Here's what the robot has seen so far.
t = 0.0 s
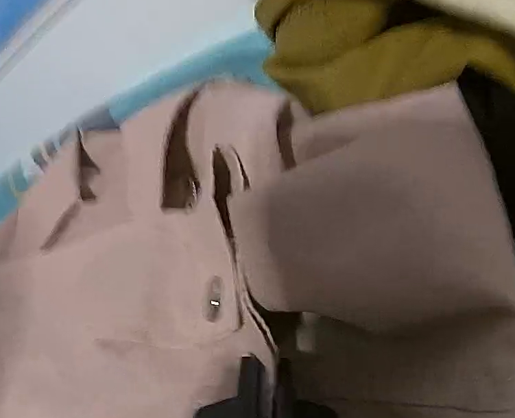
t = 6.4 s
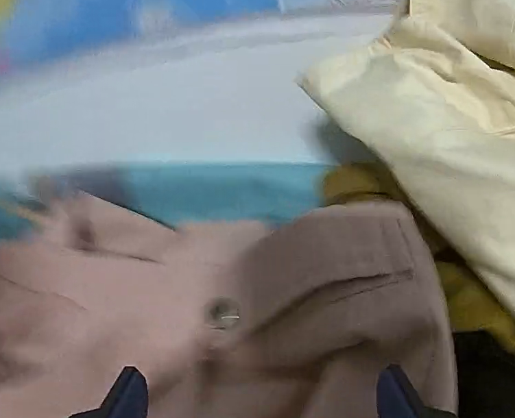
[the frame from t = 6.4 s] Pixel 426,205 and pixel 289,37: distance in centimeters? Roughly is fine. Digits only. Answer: 16
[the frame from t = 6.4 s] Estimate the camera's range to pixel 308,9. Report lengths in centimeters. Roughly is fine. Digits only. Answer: 25
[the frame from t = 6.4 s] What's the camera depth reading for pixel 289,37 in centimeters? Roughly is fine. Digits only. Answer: 26
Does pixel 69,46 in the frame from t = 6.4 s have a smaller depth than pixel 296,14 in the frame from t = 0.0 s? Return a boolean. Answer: False
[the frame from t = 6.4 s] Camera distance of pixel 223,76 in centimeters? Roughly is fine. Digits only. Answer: 29
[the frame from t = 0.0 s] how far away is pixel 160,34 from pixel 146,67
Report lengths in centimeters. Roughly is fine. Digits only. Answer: 3
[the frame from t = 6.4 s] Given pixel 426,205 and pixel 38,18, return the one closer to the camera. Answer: pixel 426,205
